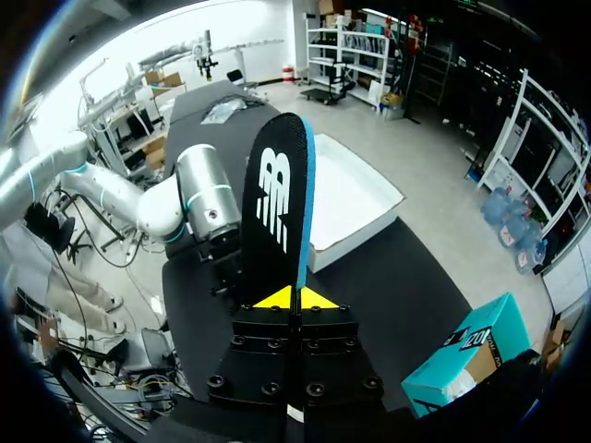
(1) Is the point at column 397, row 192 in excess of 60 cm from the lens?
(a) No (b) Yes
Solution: (a) No
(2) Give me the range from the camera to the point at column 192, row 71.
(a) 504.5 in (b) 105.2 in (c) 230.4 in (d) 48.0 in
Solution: (b) 105.2 in
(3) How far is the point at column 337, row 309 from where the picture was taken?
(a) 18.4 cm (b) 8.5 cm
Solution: (b) 8.5 cm
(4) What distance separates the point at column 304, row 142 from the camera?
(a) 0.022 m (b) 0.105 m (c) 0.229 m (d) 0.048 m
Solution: (b) 0.105 m
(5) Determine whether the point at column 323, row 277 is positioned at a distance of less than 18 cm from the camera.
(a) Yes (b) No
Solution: (b) No
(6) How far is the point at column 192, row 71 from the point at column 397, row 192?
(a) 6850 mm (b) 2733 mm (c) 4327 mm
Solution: (c) 4327 mm
